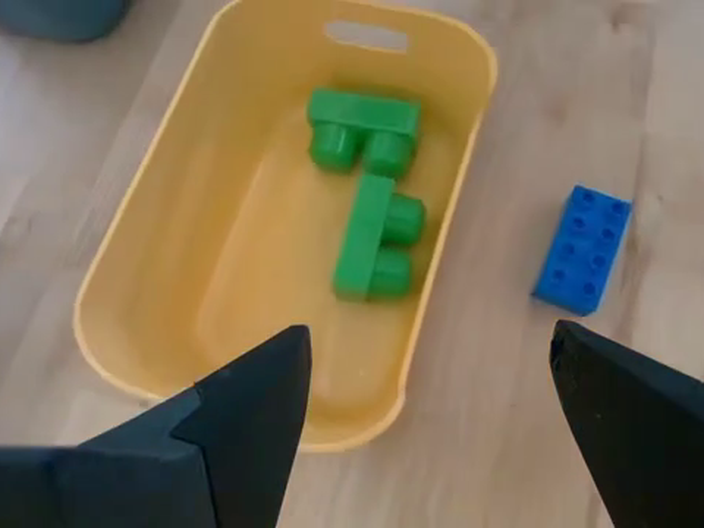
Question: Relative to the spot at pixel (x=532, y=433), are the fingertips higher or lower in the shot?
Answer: The fingertips are higher in the shot.

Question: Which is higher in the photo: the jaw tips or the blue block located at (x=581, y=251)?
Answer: In the photo, the blue block located at (x=581, y=251) appears higher than the jaw tips.

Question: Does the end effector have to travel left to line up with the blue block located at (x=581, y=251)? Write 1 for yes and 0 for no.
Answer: 0

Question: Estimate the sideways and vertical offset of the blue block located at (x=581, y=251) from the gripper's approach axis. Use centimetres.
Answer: It's 9.4 cm to the right and 2.3 cm down.

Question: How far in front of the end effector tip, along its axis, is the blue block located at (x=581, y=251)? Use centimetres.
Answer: It's 14.7 cm.

